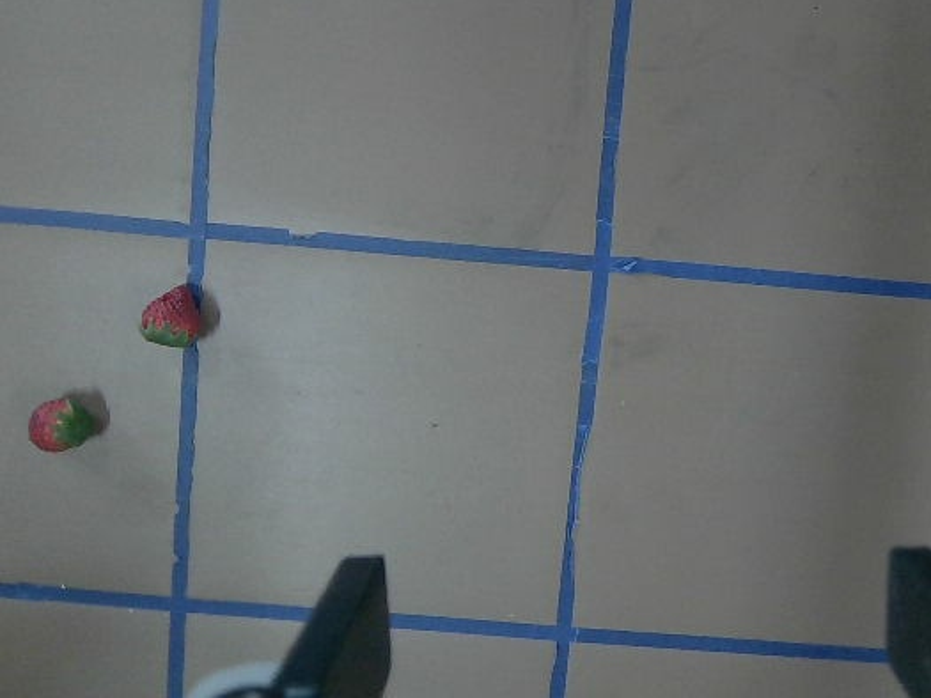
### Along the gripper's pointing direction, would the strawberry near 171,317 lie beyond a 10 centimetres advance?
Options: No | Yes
Yes

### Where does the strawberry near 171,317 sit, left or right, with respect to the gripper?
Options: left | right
left

